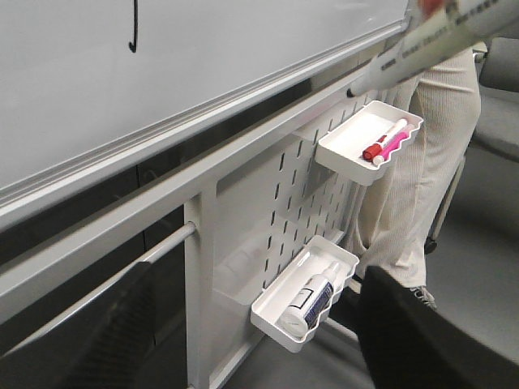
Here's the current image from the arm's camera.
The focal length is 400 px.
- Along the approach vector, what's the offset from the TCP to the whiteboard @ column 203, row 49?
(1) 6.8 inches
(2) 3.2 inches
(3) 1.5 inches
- 1
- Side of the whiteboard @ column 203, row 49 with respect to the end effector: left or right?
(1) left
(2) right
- 1
